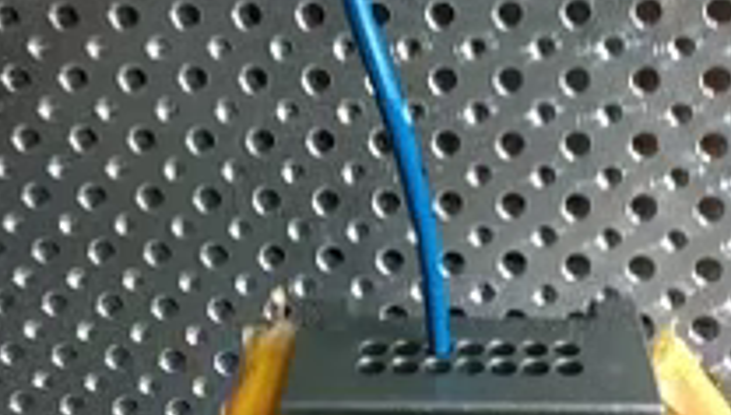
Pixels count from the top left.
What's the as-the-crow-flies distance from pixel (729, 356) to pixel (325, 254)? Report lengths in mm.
135 mm

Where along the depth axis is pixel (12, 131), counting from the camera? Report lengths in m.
0.361 m

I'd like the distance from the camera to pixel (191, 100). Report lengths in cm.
34.2 cm

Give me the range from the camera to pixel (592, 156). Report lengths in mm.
316 mm

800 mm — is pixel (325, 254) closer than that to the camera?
Yes

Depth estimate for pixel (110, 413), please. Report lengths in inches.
15.3 in

